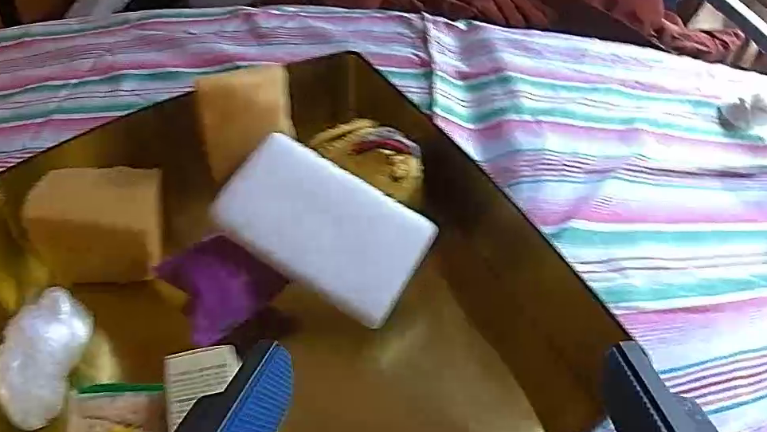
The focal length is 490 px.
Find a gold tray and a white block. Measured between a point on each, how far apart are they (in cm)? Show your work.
Gold tray: at (409, 422), depth ≈ 21.0 cm
White block: at (326, 228), depth ≈ 22.4 cm
Difference across the image ≈ 9.7 cm
Depth difference = 22.4 − 21.0 = 1.4 cm
Distance = √(difference across the image² + depth difference²) = √(9.7² + 1.4²) = 9.8 cm
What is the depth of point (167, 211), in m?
0.27
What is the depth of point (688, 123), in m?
0.43
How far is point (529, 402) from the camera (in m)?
0.22
